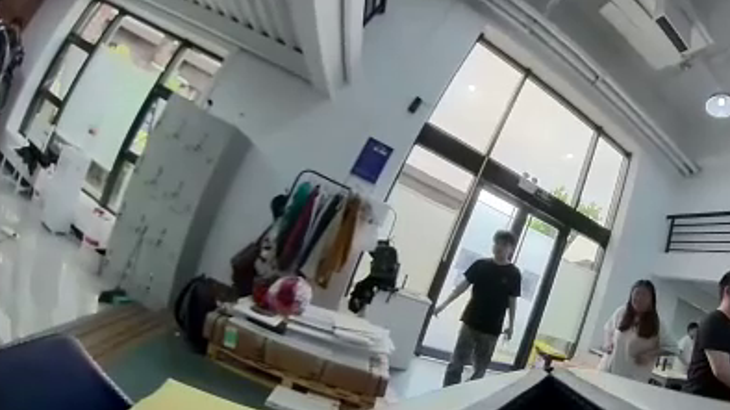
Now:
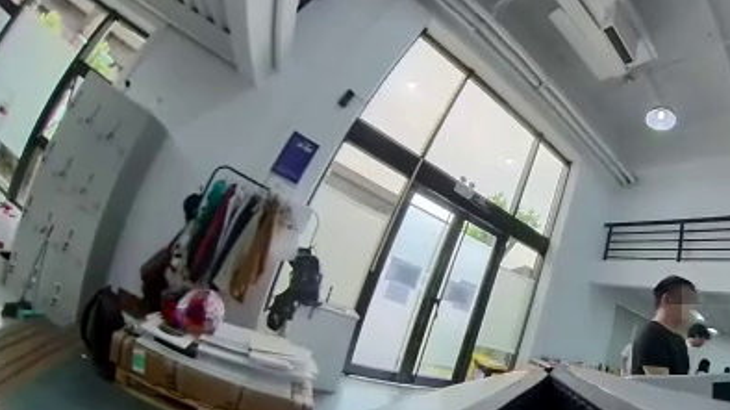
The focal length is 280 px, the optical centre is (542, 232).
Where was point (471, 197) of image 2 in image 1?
[534, 192]
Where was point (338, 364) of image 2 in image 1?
[410, 345]
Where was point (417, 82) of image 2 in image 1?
[478, 84]
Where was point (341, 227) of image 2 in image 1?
[416, 221]
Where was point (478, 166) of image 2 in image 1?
[539, 161]
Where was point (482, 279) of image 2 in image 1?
[545, 270]
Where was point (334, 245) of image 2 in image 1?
[409, 238]
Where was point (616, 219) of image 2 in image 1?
[678, 211]
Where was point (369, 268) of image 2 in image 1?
[440, 258]
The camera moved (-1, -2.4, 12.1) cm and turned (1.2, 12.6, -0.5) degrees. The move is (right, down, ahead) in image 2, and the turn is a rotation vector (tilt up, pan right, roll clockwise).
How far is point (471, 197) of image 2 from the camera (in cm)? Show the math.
Match in image 1: (534, 192)
Lens distortion: small
Corrected for the turn = (534, 192) rotated by (-1.2, -12.6, 0.5) degrees = (471, 196)
Disparity in y = 196 - 197 = -1 px, too small to triangulate
Depth by eye: about 380.3 cm
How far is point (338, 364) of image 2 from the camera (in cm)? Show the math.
Match in image 1: (410, 345)
Lens distortion: too large to triangulate
Depth by eye: about 210.6 cm
